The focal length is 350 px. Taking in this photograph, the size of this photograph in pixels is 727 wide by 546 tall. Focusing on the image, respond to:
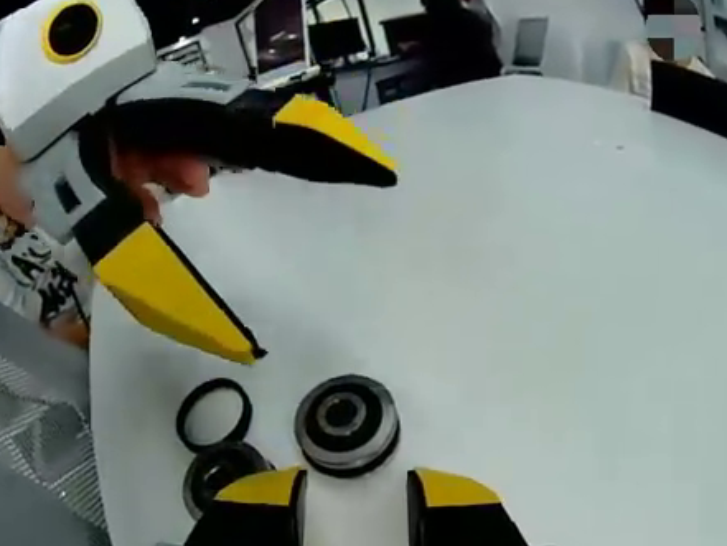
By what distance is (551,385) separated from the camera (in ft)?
0.447

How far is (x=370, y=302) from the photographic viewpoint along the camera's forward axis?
0.675 feet

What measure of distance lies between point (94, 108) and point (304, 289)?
168 millimetres

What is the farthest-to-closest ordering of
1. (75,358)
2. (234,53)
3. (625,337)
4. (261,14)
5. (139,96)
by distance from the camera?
(234,53) → (261,14) → (75,358) → (625,337) → (139,96)

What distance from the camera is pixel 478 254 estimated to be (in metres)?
0.221

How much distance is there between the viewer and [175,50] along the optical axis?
3865mm

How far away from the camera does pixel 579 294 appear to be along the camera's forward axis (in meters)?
0.174

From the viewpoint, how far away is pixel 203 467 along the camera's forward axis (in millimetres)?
117

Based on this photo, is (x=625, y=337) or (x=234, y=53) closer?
(x=625, y=337)

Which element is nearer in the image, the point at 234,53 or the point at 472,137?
the point at 472,137

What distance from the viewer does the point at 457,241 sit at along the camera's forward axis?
23.8cm

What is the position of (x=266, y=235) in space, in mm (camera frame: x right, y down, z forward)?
(-88, -35, 306)

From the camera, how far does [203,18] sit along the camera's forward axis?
12.108 ft

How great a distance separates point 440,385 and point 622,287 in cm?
13.1

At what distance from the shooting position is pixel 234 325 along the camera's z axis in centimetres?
8.7

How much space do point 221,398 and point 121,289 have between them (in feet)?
0.357

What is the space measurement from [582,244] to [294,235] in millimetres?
228

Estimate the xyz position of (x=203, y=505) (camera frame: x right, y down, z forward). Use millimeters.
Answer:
(-62, 89, 103)

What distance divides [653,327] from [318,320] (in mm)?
197

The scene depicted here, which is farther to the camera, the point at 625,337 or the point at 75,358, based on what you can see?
the point at 75,358

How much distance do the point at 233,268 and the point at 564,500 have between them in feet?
0.891

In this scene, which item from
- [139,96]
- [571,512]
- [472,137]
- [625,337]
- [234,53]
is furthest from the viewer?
[234,53]

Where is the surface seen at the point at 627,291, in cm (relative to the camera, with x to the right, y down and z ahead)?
(15.9, 0.8, 16.6)
